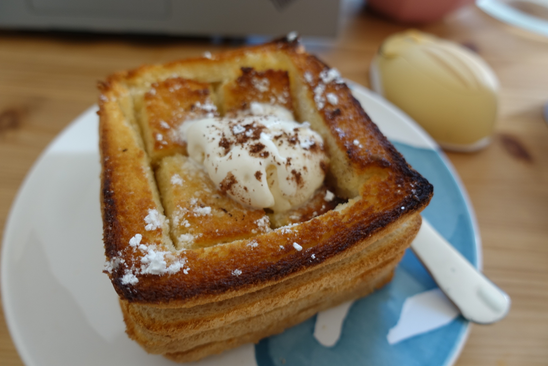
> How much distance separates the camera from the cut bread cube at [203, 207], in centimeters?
Approximately 16.8 cm.
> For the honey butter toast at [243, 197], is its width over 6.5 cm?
Yes.
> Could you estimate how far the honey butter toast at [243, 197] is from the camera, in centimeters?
Approximately 16.7 cm.
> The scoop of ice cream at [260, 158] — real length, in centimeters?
Approximately 5.0 cm.
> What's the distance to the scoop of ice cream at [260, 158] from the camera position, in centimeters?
Approximately 16.6 cm.
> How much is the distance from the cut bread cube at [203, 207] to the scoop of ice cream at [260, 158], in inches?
Approximately 1.0 in.
